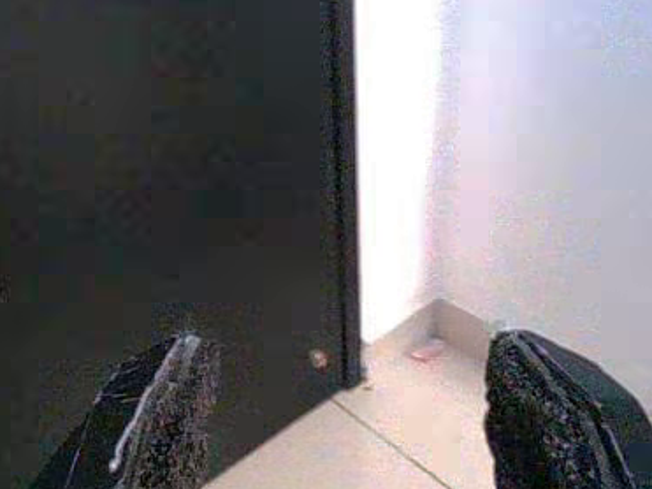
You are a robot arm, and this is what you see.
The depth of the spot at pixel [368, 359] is 1345 mm.
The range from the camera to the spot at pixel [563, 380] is 92 mm.
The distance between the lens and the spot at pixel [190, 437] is 100 mm.
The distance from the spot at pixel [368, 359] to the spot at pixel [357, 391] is 64 mm.
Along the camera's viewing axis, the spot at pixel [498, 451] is 106 mm out.
